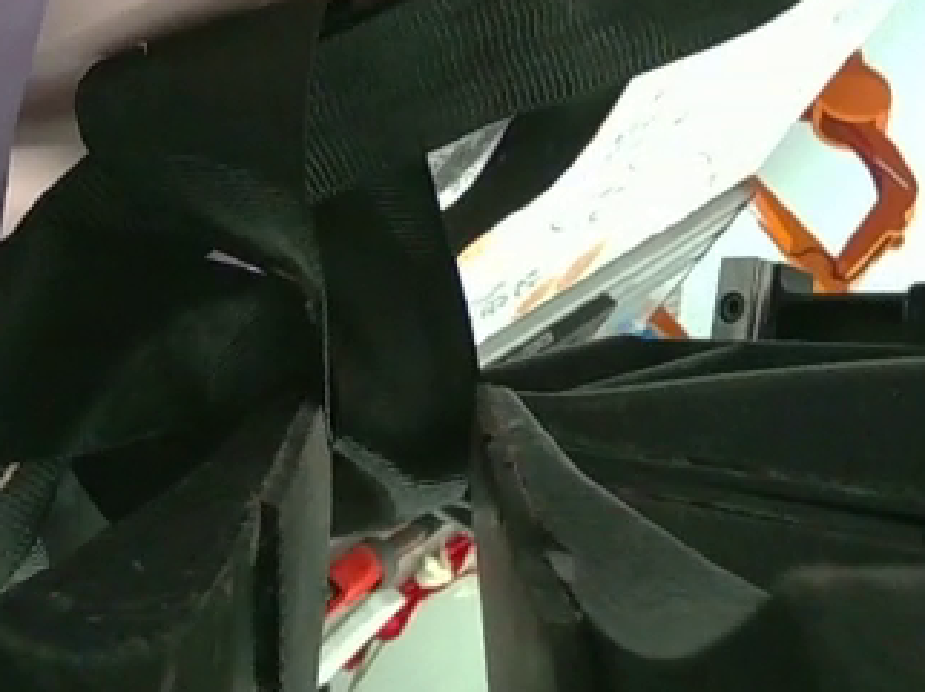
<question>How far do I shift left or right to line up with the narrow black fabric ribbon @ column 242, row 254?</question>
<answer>0.018 metres left.</answer>
